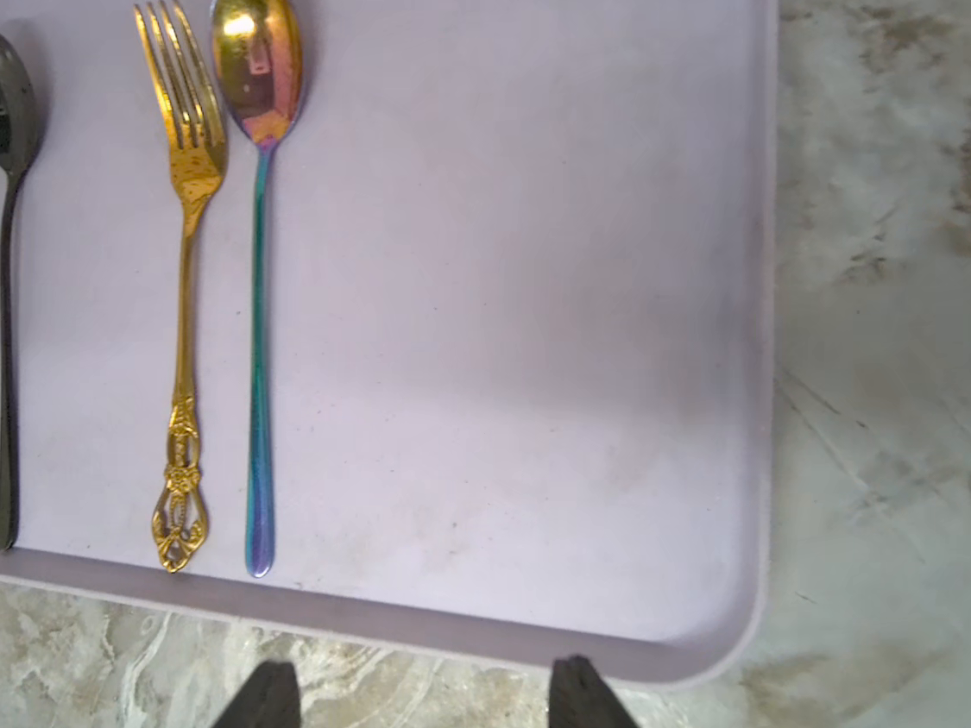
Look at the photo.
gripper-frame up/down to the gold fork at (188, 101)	7.1 cm up
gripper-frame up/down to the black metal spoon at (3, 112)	6.5 cm up
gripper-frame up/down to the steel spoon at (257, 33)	9.3 cm up
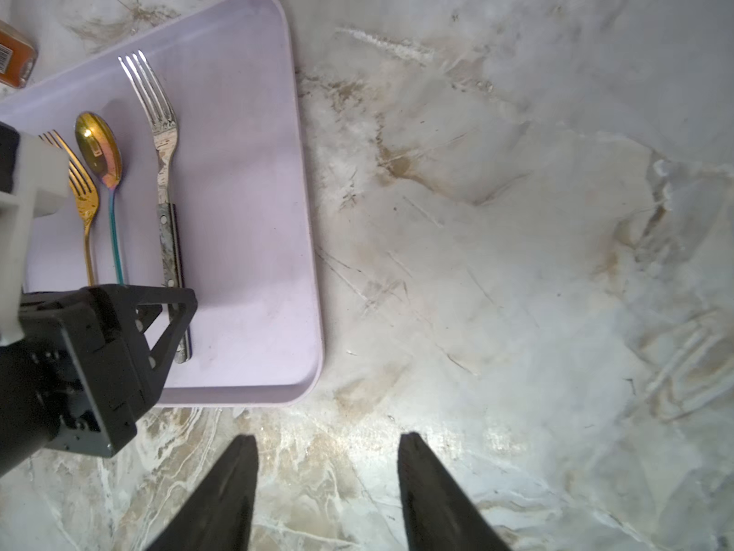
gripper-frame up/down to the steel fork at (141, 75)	11.1 cm up
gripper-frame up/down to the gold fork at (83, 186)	3.2 cm up
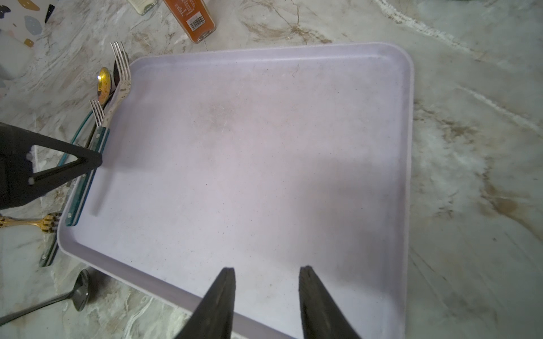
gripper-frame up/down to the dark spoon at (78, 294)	12.0 cm down
